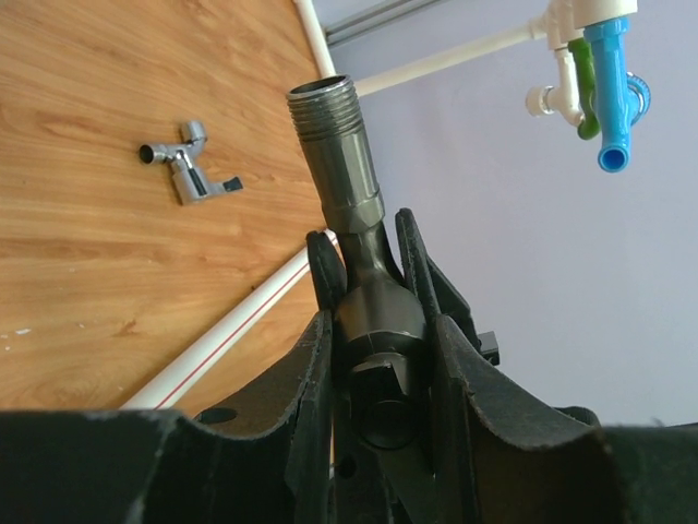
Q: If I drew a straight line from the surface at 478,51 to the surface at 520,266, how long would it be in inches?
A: 13.9 in
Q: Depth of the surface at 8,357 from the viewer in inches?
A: 11.8 in
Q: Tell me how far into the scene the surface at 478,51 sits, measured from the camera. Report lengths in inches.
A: 27.1 in
